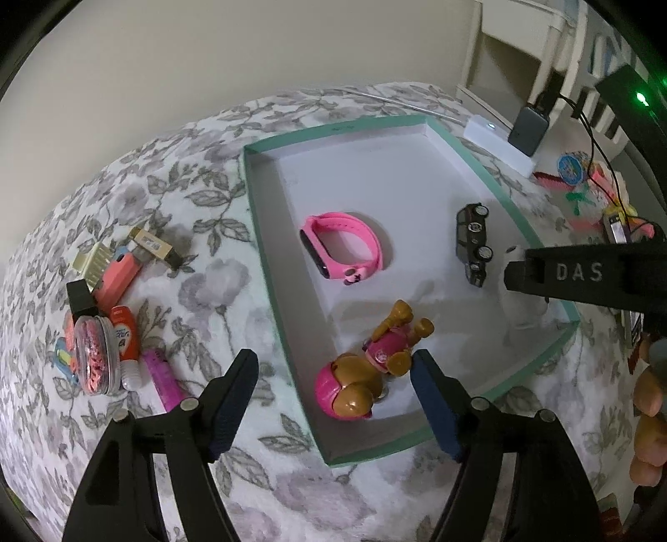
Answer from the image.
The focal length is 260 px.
Find the real distance, not the image one, between the floral blanket near column 199, row 292 and the toy dog near column 369, row 366. Use millimeters. Reply in plain English.
Answer: The estimated distance from the toy dog near column 369, row 366 to the floral blanket near column 199, row 292 is 149 millimeters.
From the camera's point of view, how much farther is point column 478, row 361 than the toy dog near column 369, row 366? Use millimeters. Reply in plain English.
Answer: Depth-wise, point column 478, row 361 exceeds the toy dog near column 369, row 366 by 32 millimeters.
Which is at less depth: the green-rimmed tray near column 267, row 267 or point column 325, row 433? Reply in plain English.
Answer: Looking at the green-rimmed tray near column 267, row 267 and point column 325, row 433, what sits nearer the lens is point column 325, row 433.
Say how far the green-rimmed tray near column 267, row 267 is from point column 238, row 293. Use millimeters. Reply in plain English.
Answer: The green-rimmed tray near column 267, row 267 and point column 238, row 293 sit about 35 millimeters from each other.
How far away from the viewer does the floral blanket near column 199, row 292 sit? Use millimeters. Reply in plain English.
Answer: Looking through the camera, the floral blanket near column 199, row 292 is about 193 millimeters away.
Are the camera and point column 291, row 213 separated by more than 480 millimeters? Reply YES or NO.
Answer: NO.
